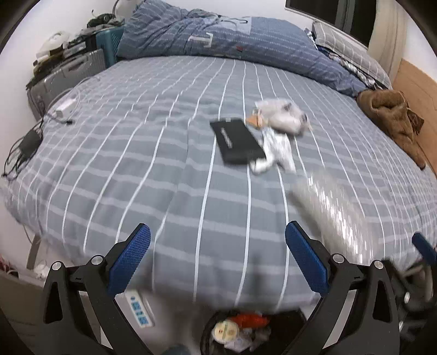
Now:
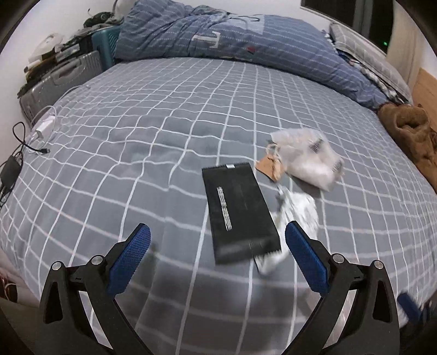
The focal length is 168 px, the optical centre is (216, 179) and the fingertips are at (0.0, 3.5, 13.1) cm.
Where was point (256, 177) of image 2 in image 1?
[246, 126]
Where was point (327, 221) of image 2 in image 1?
[301, 155]
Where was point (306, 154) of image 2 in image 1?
[280, 112]
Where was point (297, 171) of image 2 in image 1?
[274, 122]
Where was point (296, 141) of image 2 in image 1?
[273, 106]
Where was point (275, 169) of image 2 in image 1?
[258, 122]
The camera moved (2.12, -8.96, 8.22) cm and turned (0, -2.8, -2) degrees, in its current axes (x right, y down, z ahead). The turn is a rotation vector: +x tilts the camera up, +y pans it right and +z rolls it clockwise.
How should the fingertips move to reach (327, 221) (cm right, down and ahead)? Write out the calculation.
Same point in image 1: (301, 155)
Lens distortion: too large to triangulate
Estimated depth ≈ 17.3 cm
Right of the camera ≈ 13.8 cm
Down from the camera ≈ 5.3 cm
From the fingertips = (right, down, depth) - fingertips = (13.8, 5.3, 17.3) - (0.0, 3.5, 13.1) = (13.8, 1.8, 4.2) cm
Between the fingers? no
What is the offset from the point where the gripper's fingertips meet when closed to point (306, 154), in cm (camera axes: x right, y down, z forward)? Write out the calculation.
Same point in image 1: (280, 112)
Lens distortion: too large to triangulate
Estimated depth ≈ 19.3 cm
Right of the camera ≈ 11.5 cm
Down from the camera ≈ -3.2 cm
From the fingertips = (right, down, depth) - fingertips = (11.5, -3.2, 19.3) - (0.0, 3.5, 13.1) = (11.5, -6.7, 6.2) cm
Between the fingers? no
